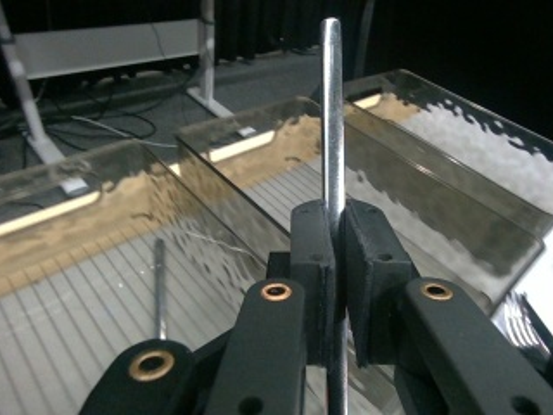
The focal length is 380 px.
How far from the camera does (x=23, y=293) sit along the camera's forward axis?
10.62 inches

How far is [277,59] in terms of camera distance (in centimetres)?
247.2

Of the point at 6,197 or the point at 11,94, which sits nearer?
the point at 6,197

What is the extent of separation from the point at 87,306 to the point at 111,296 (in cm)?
1.6

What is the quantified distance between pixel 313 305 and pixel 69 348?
0.229 meters

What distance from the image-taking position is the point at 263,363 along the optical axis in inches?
2.07

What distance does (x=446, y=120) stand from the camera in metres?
0.475

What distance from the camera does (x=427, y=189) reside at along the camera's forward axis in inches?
12.66

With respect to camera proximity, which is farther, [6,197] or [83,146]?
[83,146]

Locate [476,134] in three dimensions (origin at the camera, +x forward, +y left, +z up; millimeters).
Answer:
(450, -249, 91)

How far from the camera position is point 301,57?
8.336 feet

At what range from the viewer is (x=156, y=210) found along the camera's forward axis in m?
0.324

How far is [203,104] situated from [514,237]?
68.83 inches

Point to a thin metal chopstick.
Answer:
[330, 111]

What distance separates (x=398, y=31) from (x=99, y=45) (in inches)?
43.40

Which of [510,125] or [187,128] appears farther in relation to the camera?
[510,125]

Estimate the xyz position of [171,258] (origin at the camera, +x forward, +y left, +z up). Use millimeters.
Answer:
(305, 83, -41)

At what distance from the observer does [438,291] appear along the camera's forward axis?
2.68 inches
